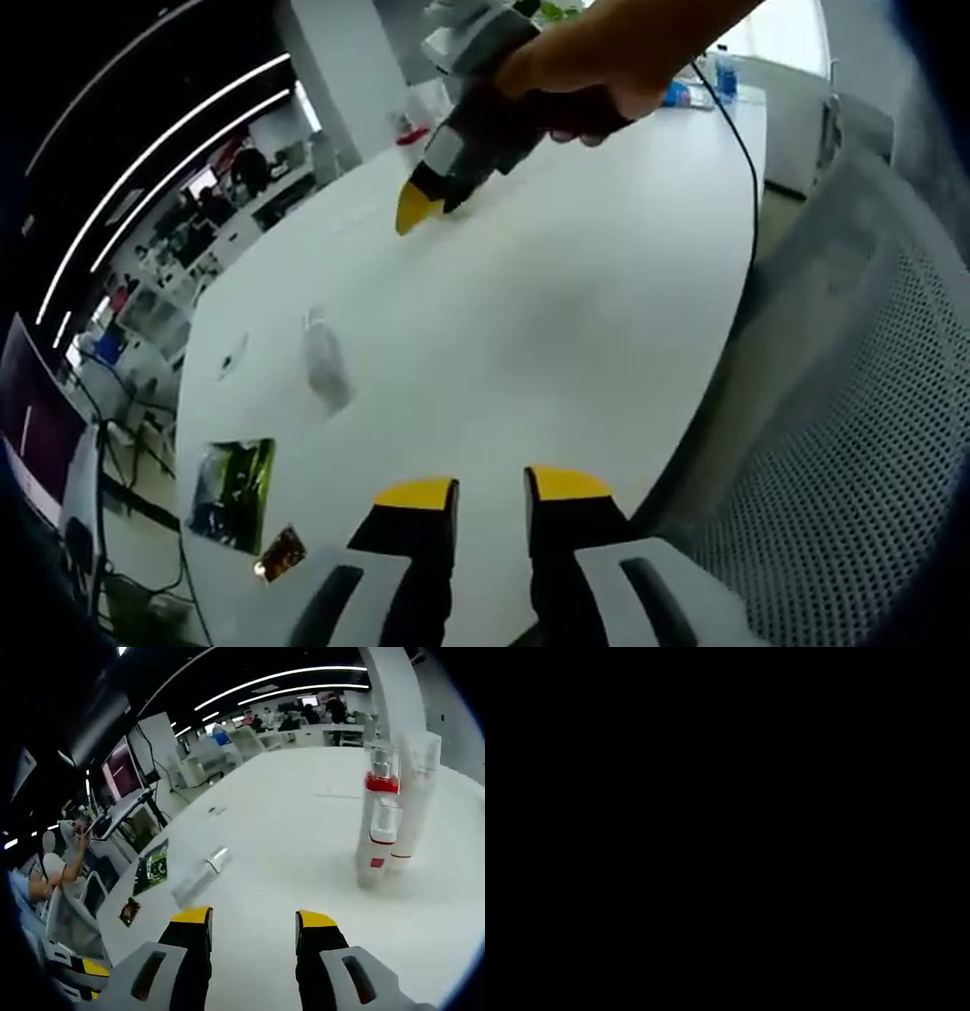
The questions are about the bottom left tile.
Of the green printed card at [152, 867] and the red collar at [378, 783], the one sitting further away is the green printed card.
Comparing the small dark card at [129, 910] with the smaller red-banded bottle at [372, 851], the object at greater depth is the small dark card.
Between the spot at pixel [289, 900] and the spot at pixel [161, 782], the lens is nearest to the spot at pixel [289, 900].
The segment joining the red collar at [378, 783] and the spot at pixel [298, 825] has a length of 19.2 cm.
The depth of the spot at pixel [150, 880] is 29.7 cm.
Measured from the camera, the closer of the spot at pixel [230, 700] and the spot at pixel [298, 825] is the spot at pixel [298, 825].
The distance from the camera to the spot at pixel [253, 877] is 23.9 cm.
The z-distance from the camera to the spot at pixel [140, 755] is 315.3 cm.
